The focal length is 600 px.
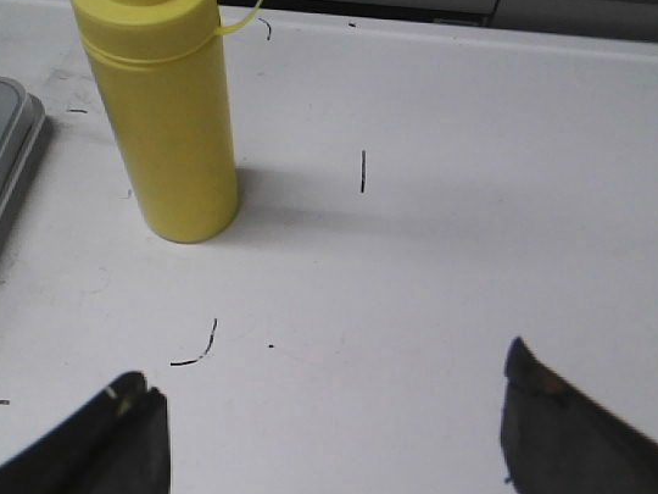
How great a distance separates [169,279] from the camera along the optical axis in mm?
366

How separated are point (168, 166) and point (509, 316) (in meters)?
0.221

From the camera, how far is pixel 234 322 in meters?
0.355

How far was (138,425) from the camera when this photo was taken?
0.326ft

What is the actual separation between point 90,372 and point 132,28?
187mm

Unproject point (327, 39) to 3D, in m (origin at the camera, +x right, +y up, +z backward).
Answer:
(-0.002, 0.171, -0.496)

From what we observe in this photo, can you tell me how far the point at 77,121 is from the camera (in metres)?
0.428

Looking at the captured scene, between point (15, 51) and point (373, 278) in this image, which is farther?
point (15, 51)

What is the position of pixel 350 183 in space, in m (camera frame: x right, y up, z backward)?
(0.015, 0.044, -0.417)

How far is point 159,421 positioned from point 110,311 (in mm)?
261

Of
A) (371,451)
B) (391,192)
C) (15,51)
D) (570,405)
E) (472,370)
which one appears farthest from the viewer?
(15,51)

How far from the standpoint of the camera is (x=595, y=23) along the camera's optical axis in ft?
1.708

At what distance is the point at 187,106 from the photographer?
0.286 m

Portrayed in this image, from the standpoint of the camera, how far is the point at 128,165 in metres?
0.330

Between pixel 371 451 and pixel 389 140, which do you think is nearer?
pixel 371 451

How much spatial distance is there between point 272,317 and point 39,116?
0.211 metres

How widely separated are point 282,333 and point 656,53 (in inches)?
15.96

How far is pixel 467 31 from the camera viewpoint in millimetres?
513

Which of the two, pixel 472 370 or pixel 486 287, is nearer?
pixel 472 370

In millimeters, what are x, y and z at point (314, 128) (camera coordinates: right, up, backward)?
(-10, 87, -443)

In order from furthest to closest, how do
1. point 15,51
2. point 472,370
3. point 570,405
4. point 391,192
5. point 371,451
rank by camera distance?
point 15,51
point 391,192
point 472,370
point 371,451
point 570,405

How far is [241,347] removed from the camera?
34.7cm

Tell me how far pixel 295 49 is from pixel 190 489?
33.9cm
